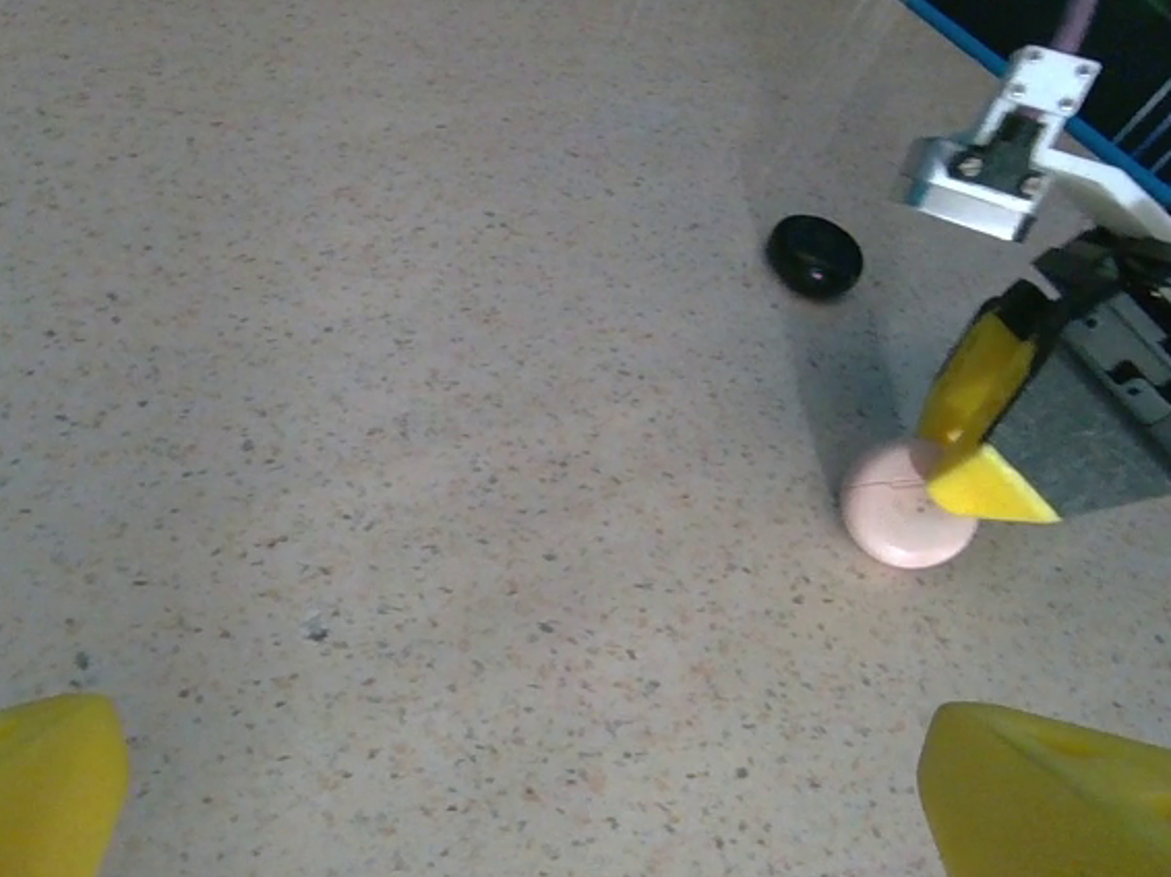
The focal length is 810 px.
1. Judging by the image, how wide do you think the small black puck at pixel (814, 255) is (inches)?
2 in
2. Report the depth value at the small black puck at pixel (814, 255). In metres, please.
0.39 m
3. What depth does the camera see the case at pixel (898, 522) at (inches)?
12 in
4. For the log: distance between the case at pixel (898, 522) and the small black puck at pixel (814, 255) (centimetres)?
15 cm
